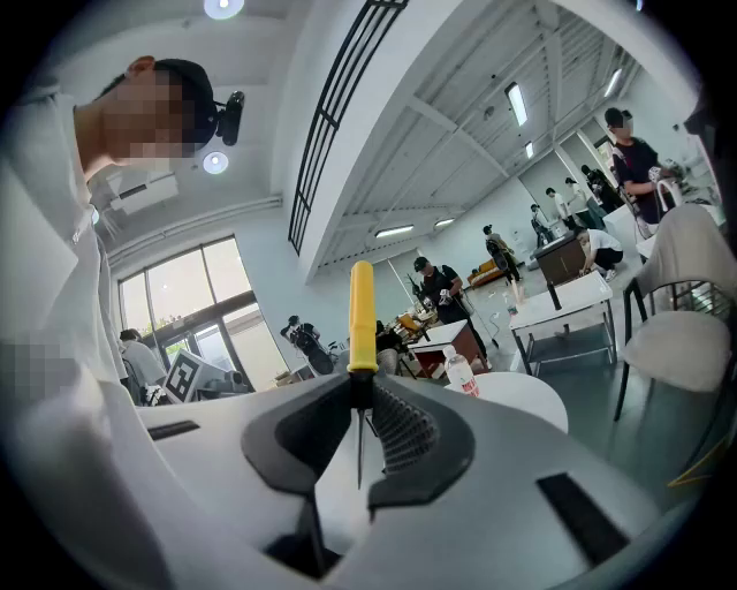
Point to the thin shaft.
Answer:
[361, 445]

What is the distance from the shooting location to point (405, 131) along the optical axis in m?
1.617

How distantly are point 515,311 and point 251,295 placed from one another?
4.304 m

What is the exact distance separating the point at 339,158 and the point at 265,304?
308.4 cm

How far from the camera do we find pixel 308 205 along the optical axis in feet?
8.638

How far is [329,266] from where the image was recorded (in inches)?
172.08

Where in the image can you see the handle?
[361,314]

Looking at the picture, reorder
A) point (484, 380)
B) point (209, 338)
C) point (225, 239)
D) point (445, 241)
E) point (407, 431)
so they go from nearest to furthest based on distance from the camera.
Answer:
point (407, 431) < point (484, 380) < point (209, 338) < point (225, 239) < point (445, 241)

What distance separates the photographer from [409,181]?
102.57 inches

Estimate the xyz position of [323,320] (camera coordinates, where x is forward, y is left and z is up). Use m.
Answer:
(3.867, 0.977, -0.709)

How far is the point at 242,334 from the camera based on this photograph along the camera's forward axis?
10.578 feet

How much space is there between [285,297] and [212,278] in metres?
1.732

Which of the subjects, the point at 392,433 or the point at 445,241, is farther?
the point at 445,241

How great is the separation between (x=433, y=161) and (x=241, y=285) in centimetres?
447.0

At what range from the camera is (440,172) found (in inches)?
108.60

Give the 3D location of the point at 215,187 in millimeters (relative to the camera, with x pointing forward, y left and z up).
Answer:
(2334, 2782, 1909)

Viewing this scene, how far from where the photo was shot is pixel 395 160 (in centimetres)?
206.9

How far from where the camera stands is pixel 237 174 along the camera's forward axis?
2395 millimetres

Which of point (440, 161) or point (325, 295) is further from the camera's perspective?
point (325, 295)
